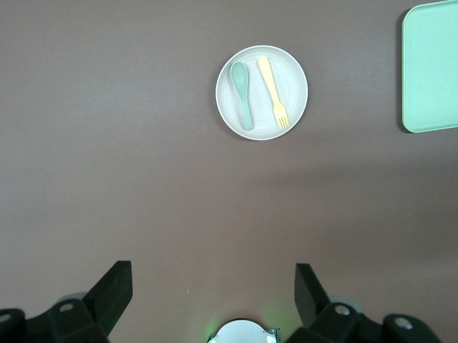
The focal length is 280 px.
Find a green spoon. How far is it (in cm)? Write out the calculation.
Position in the image: (239, 73)
Edge pixels: (237, 62), (247, 130)
Size in the image = sqrt((247 - 237)^2 + (130 - 62)^2) = 69 px
True size: about 14.7 cm
Distance = focal length * true size / size in the image = 280 * 14.7 / 69 = 59.7 cm
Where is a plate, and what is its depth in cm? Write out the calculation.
Position in the image: (288, 73)
Edge pixels: (261, 46), (261, 139)
Size in the image = 139 - 46 = 93 px
True size: about 20.2 cm
Distance = focal length * true size / size in the image = 280 * 20.2 / 93 = 60.8 cm
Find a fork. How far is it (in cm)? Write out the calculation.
Position in the image: (280, 113)
Edge pixels: (261, 56), (285, 128)
Size in the image = sqrt((285 - 261)^2 + (128 - 56)^2) = 76 px
True size: about 16.4 cm
Distance = focal length * true size / size in the image = 280 * 16.4 / 76 = 60.4 cm
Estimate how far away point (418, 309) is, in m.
0.730
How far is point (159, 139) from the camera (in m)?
0.644
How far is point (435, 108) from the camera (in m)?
0.618
